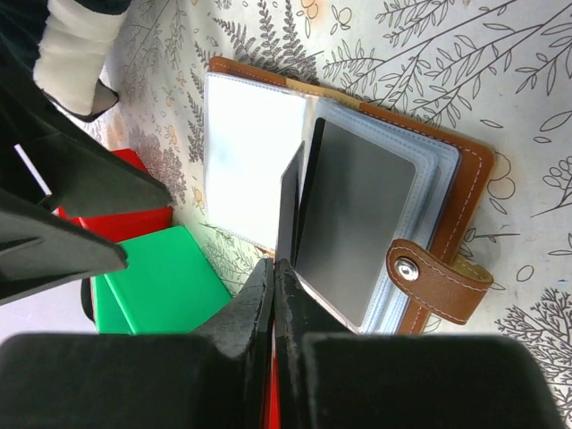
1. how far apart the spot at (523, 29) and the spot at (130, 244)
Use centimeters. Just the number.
28.8
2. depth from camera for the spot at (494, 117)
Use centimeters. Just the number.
12.7
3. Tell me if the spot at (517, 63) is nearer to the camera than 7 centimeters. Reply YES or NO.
NO.
